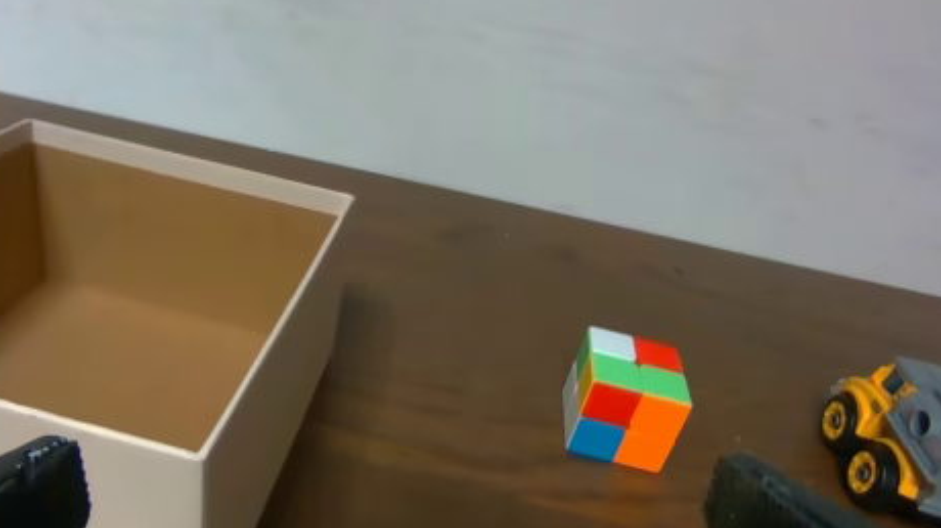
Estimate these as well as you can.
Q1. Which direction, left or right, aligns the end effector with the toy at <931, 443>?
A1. right

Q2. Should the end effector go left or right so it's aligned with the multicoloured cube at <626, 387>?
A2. right

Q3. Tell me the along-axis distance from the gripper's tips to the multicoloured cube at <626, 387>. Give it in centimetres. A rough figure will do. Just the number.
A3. 20

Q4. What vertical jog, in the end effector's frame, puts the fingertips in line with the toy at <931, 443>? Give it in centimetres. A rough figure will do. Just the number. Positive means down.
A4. 15

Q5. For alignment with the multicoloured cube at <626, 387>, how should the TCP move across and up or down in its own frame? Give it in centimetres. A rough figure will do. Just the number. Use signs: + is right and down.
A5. 11, 12

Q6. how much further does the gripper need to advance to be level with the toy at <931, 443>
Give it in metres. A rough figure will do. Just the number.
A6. 0.19

